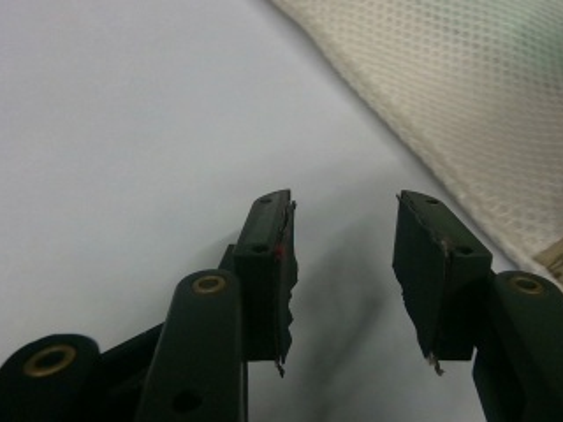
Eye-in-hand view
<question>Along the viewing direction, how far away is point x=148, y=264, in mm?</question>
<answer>Somewhere near 127 mm.</answer>
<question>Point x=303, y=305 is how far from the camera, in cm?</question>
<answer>11.8 cm, roughly.</answer>
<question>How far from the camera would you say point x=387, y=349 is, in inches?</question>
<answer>It's 4.3 in away.</answer>
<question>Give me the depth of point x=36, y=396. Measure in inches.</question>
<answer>It's about 2.1 in away.</answer>
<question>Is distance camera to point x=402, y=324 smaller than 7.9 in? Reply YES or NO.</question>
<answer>YES</answer>
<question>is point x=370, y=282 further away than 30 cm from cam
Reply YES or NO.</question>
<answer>NO</answer>
